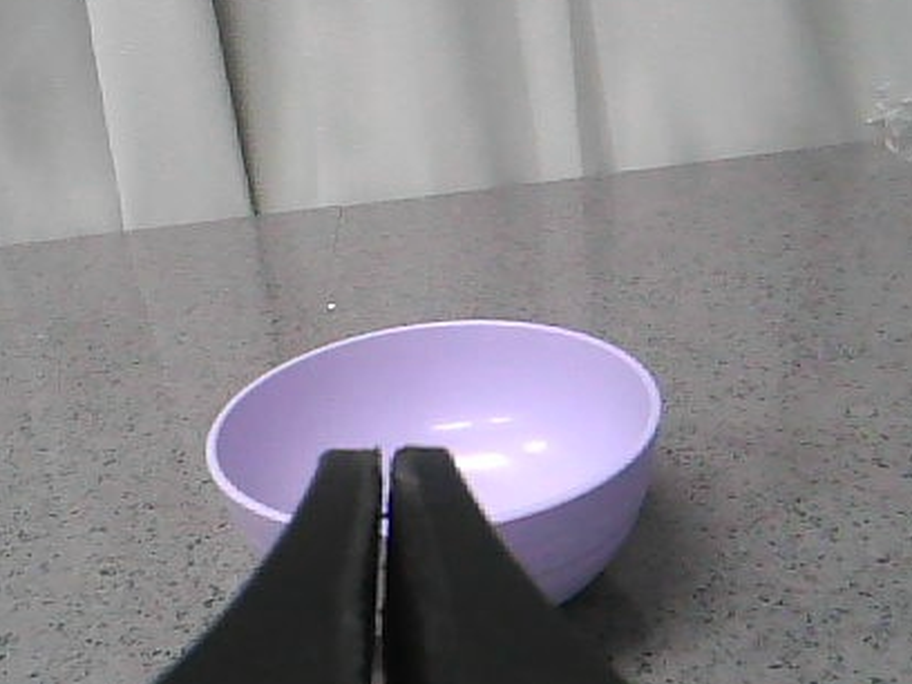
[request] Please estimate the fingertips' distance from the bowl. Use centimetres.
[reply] 25.6 cm
